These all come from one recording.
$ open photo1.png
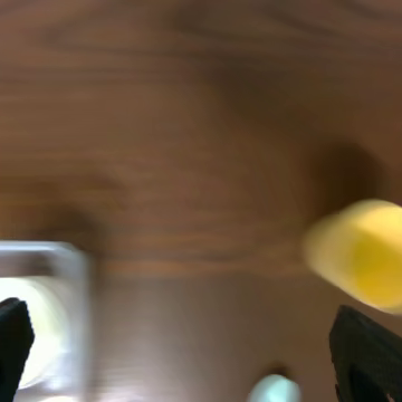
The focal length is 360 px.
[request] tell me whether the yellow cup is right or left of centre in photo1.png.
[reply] right
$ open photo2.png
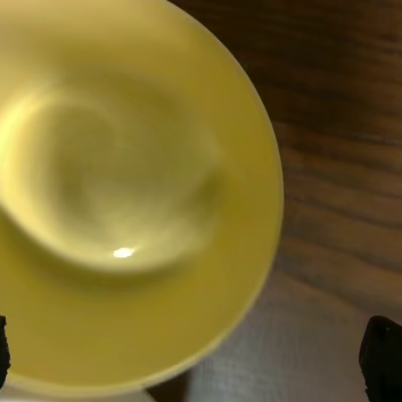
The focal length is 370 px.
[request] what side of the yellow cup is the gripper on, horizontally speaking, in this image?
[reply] right
